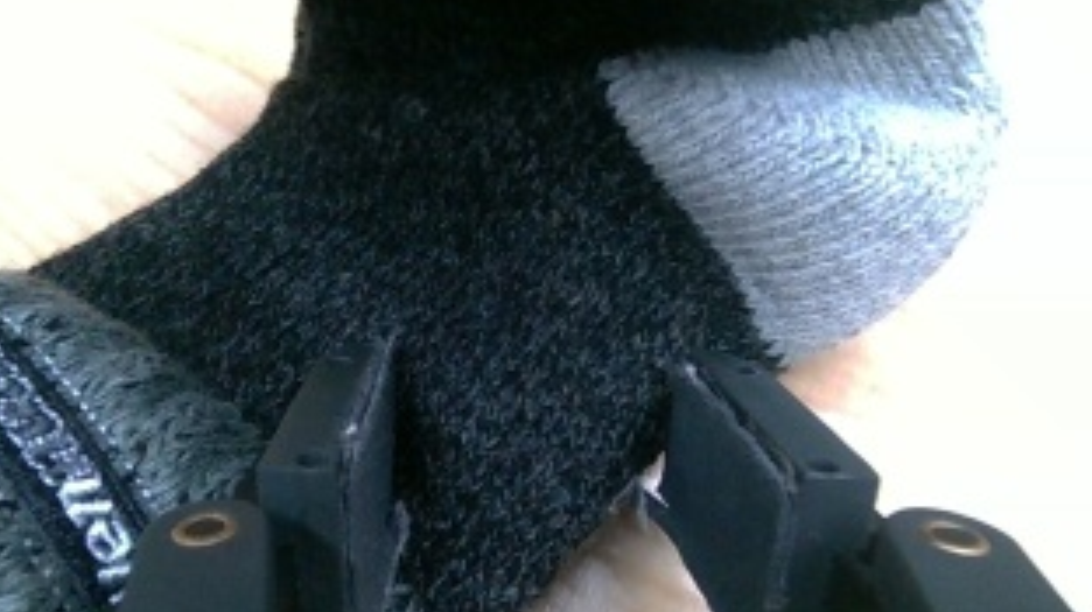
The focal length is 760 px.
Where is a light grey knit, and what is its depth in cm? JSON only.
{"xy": [813, 145], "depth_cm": 11.3}
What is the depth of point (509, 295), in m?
0.103
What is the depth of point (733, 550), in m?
0.079
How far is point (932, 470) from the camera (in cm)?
11.7
